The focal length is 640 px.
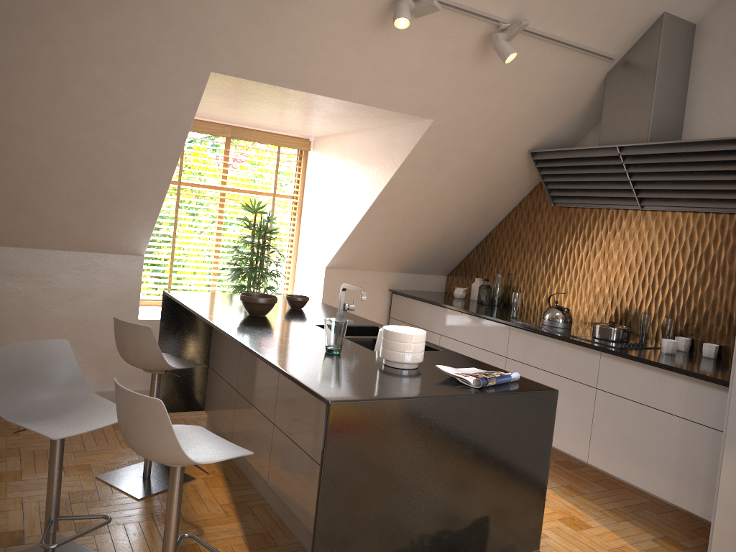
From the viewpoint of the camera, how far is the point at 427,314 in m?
5.13

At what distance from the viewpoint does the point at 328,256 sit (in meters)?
5.27

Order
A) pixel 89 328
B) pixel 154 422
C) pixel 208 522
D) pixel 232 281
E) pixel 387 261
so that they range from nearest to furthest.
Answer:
pixel 154 422, pixel 208 522, pixel 89 328, pixel 232 281, pixel 387 261

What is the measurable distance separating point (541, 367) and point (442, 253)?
1760 millimetres

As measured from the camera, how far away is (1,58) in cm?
303

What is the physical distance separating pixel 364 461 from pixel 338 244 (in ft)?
10.4

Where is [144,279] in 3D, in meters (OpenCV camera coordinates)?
(-1.80, 0.25, 5.14)

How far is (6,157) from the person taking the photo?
3.54m

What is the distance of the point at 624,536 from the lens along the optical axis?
3329 mm

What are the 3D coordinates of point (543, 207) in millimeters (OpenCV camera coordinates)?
(1360, -322, 4927)

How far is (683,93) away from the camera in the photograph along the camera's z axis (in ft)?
12.9

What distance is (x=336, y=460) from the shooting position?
79.2 inches

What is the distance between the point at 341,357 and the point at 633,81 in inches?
104

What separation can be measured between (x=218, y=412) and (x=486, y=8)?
9.42ft

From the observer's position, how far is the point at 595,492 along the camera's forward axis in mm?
3887

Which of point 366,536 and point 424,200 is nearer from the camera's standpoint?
point 366,536

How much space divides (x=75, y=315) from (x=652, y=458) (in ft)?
12.2

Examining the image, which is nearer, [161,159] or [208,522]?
[208,522]

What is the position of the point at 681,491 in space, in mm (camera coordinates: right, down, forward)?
(1551, 1204, 3156)

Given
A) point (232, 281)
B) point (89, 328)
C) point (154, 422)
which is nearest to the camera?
point (154, 422)

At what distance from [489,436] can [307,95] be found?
2.26m

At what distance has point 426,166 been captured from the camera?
4.48 m

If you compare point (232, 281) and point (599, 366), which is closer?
point (599, 366)
